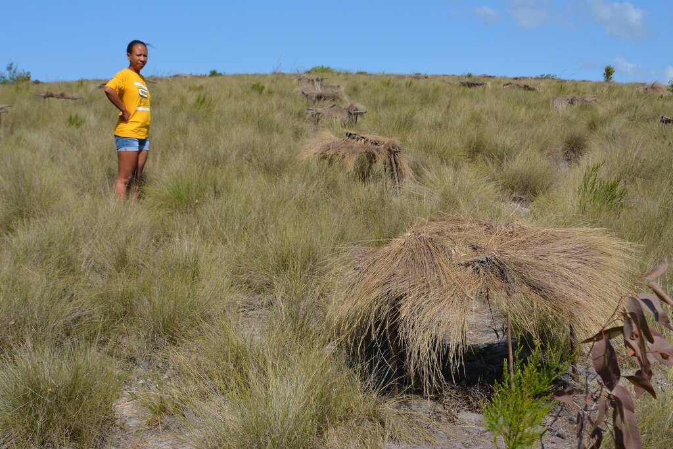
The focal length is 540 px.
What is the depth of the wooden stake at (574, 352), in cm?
261.3
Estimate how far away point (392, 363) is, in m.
2.654
